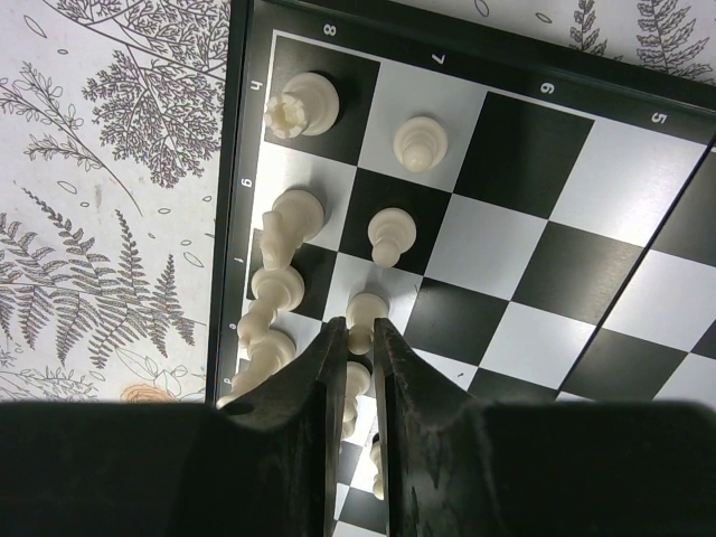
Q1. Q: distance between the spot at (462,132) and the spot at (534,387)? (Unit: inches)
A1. 4.0 inches

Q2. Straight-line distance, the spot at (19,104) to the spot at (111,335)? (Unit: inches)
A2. 4.3 inches

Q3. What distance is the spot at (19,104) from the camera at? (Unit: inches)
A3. 6.6 inches

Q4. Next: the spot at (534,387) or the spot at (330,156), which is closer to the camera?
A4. the spot at (330,156)

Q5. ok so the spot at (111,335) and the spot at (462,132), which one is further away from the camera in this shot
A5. the spot at (111,335)

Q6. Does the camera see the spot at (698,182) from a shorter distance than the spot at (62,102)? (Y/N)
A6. Y

